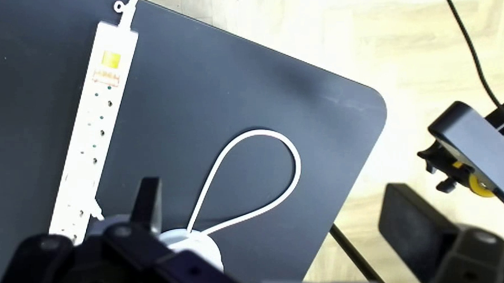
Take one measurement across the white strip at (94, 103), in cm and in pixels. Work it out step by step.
True span ≈ 5.2 cm
Opposite edges: (79, 100), (118, 109)
Span in pixels = √((118 - 79)² + (109 - 100)²) = 40 px
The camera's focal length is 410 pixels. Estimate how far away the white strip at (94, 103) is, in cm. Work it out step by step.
Distance = focal length · true span / span in pixels = 410 · 5.2 / 40 = 53.3 cm
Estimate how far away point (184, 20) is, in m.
0.540
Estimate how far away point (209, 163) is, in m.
0.621
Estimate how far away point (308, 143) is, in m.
0.631
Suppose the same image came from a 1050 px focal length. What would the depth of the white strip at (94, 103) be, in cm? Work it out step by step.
Distance = focal length · true span / span in pixels = 1050 · 5.2 / 40 = 136.5 cm
